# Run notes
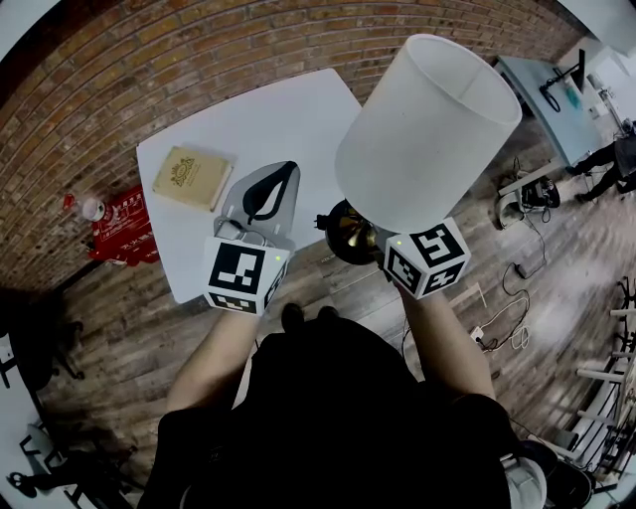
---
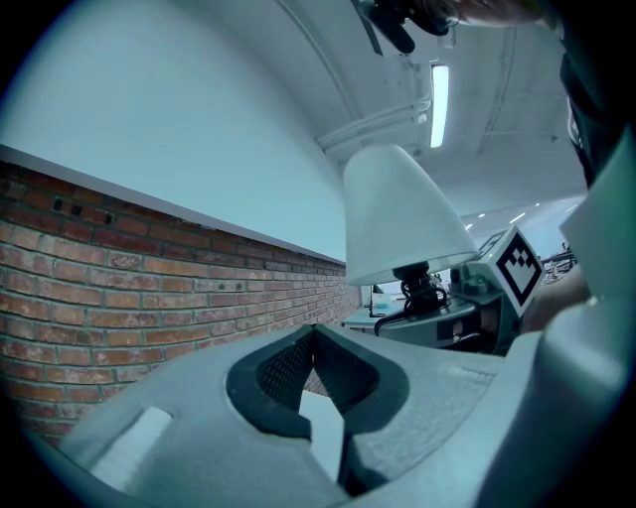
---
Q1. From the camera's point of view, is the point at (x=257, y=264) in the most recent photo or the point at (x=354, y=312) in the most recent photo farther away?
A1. The point at (x=354, y=312) in the most recent photo, I'd say.

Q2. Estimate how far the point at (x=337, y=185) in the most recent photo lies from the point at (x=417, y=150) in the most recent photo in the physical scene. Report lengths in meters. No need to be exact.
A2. Roughly 1.4 m in a straight line.

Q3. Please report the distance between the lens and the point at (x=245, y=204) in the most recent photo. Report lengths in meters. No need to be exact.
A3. Approximately 0.6 m.

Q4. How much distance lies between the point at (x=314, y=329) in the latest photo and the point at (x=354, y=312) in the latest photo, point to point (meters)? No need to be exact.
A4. approx 2.1 m

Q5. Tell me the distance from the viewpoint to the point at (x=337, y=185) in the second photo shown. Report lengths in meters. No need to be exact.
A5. Its depth is about 1.9 m.

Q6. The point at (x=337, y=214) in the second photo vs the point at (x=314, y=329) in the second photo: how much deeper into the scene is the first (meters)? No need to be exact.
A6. Just about 1.6 m.

